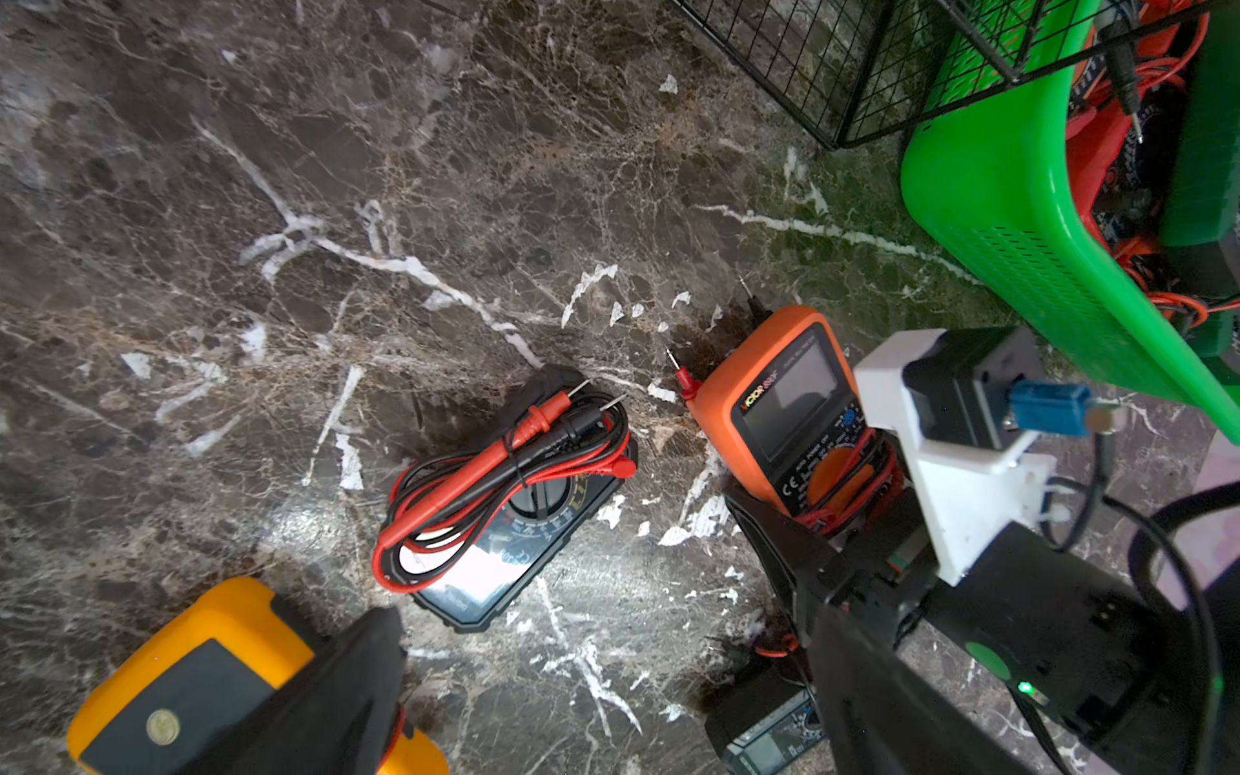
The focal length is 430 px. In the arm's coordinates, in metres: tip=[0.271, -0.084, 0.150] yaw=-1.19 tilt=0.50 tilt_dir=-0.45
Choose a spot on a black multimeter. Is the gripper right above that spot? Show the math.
Black multimeter: pixel (502, 495)
Going straight down, the gripper lands at: (521, 487)
Error right in the picture ≈ -0.007 m
Error up in the picture ≈ -0.002 m
Picture right, in the arm's axes = (cos(yaw), sin(yaw)) = (cos(-1.19), sin(-1.19)) = (0.372, -0.928)
Picture up, in the arm's axes = (-sin(yaw), cos(yaw)) = (0.928, 0.372)
Move = error right × picture right + error up × picture up = -0.007 × (0.372, -0.928) + (-0.002) × (0.928, 0.372) = (-0.004, 0.006) m
New position = tip + move = (0.271, -0.084) + (-0.004, 0.006) = (0.267, -0.078) m
Distance to move = √((-0.004)² + 0.006²) = 0.007 m
Lined up (within 0.02 m)? 0.007 < 0.02, so yes
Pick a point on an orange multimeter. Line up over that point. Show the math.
Orange multimeter: pixel (786, 414)
Going straight down, the gripper lands at: (521, 487)
Error right in the picture ≈ 0.136 m
Error up in the picture ≈ 0.019 m
Picture right, in the arm's axes = (cos(yaw), sin(yaw)) = (cos(-1.19), sin(-1.19)) = (0.372, -0.928)
Picture up, in the arm's axes = (-sin(yaw), cos(yaw)) = (0.928, 0.372)
Move = error right × picture right + error up × picture up = 0.136 × (0.372, -0.928) + 0.019 × (0.928, 0.372) = (0.068, -0.119) m
New position = tip + move = (0.271, -0.084) + (0.068, -0.119) = (0.339, -0.203) m
Distance to move = √(0.068² + (-0.119)²) = 0.137 m
Already lined up (within 0.02 m)? 0.137 ≥ 0.02, so no
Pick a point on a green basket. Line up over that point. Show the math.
Green basket: pixel (1005, 221)
Going straight down, the gripper lands at: (521, 487)
Error right in the picture ≈ 0.253 m
Error up in the picture ≈ 0.112 m
Picture right, in the arm's axes = (cos(yaw), sin(yaw)) = (cos(-1.19), sin(-1.19)) = (0.372, -0.928)
Picture up, in the arm's axes = (-sin(yaw), cos(yaw)) = (0.928, 0.372)
Move = error right × picture right + error up × picture up = 0.253 × (0.372, -0.928) + 0.112 × (0.928, 0.372) = (0.198, -0.193) m
New position = tip + move = (0.271, -0.084) + (0.198, -0.193) = (0.469, -0.277) m
Distance to move = √(0.198² + (-0.193)²) = 0.277 m
Already lined up (within 0.02 m)? 0.277 ≥ 0.02, so no
